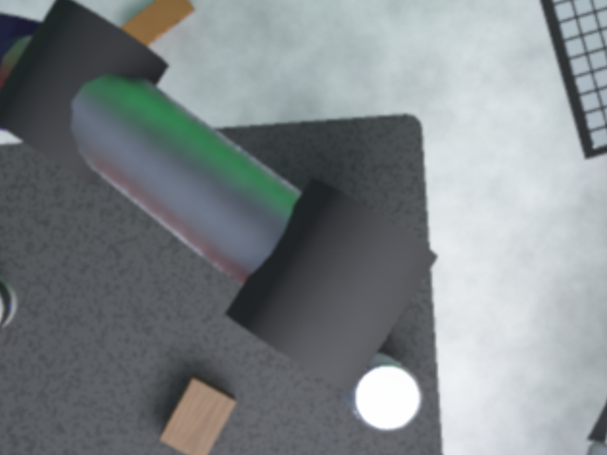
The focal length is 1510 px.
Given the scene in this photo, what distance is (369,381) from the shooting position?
1.45 m

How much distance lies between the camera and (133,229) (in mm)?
1556

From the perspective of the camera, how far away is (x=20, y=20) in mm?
1228

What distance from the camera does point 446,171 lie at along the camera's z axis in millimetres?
1579

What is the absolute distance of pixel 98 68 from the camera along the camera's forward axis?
109.7 centimetres

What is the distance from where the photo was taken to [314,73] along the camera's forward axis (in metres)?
1.57

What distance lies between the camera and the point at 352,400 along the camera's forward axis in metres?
1.45

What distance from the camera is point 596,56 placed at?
157.3 cm

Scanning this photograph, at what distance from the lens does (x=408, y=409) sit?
1.45m
